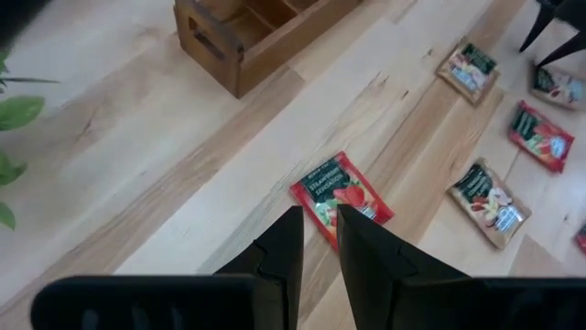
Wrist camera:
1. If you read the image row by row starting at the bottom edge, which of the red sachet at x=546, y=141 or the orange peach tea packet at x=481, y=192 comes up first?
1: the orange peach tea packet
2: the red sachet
1
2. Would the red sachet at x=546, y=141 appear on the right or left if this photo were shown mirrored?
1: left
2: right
1
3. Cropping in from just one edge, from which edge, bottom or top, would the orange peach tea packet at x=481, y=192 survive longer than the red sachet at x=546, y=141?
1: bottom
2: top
2
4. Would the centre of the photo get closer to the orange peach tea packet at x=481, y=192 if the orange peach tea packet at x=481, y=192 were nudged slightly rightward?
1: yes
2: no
2
